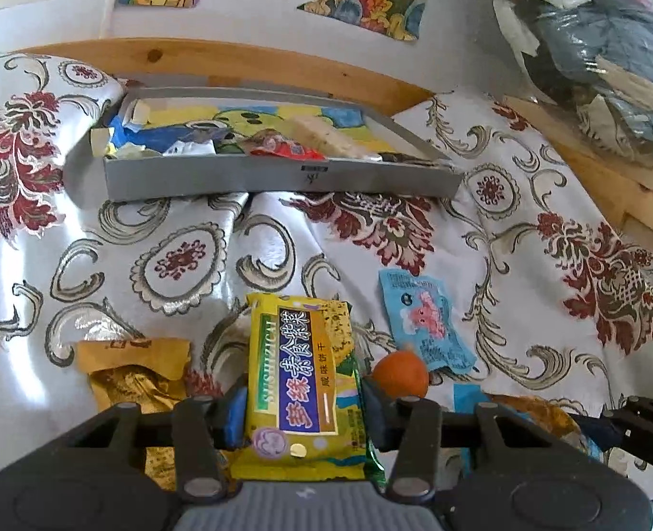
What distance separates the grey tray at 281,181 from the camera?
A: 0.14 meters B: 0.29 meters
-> B: 0.29 meters
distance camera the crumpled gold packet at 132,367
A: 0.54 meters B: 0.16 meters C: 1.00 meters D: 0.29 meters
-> B: 0.16 meters
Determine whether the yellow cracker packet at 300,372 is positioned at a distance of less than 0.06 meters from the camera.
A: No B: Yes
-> A: No
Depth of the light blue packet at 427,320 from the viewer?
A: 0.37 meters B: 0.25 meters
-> B: 0.25 meters
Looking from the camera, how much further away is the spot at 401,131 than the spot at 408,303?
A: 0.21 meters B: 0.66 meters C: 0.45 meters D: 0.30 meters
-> A: 0.21 meters
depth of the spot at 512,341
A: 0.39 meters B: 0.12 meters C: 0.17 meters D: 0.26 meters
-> D: 0.26 meters
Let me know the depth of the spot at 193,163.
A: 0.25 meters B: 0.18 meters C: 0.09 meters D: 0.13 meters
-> A: 0.25 meters
